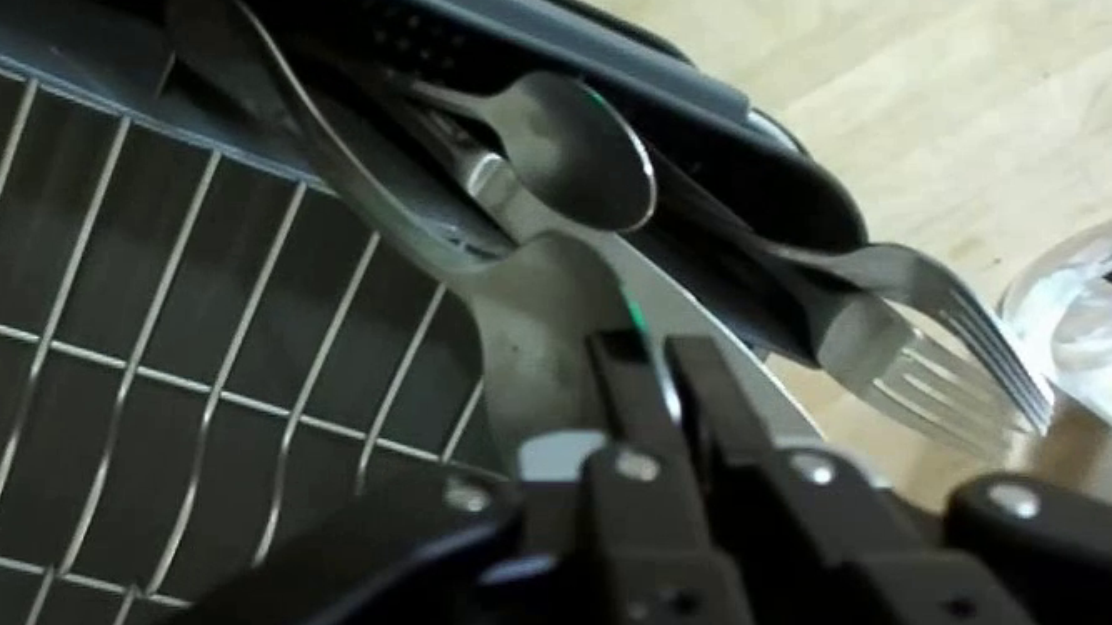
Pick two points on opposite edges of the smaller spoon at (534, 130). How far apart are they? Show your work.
True size ~ 2.6 cm
Edges: (509, 162), (576, 79)
Apparent size = sqrt((576 - 509)**2 + (162 - 79)**2) = 107 px
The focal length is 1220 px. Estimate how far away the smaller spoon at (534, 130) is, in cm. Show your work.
Depth = focal length * true size / apparent size = 1220 * 2.6 / 107 = 29.6 cm
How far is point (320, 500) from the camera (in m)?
0.46
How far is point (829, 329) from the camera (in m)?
0.35
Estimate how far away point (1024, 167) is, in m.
0.51
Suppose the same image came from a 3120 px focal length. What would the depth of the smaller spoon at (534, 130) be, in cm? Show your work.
Depth = focal length * true size / apparent size = 3120 * 2.6 / 107 = 75.8 cm
